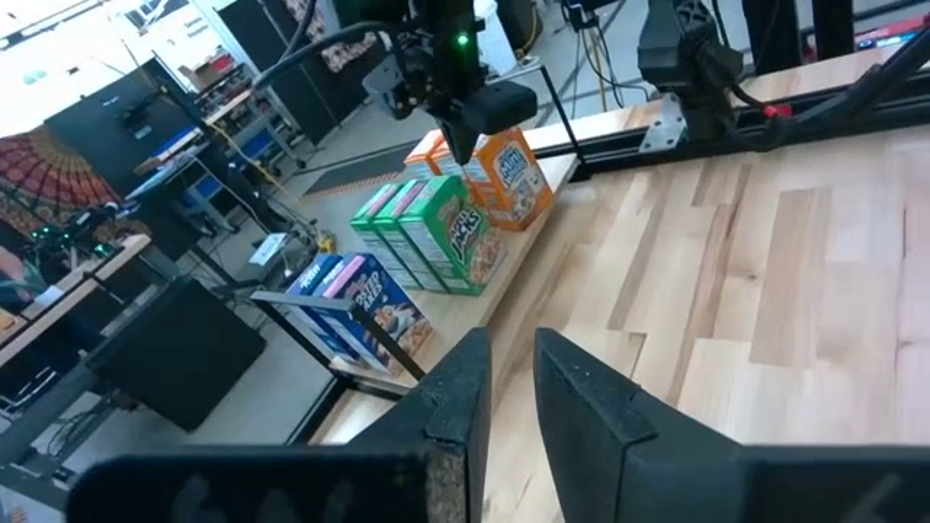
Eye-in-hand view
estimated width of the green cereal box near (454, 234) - 8.4 cm.
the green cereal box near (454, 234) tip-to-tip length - 12.9 cm.
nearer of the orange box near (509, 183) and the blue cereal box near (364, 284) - The blue cereal box.
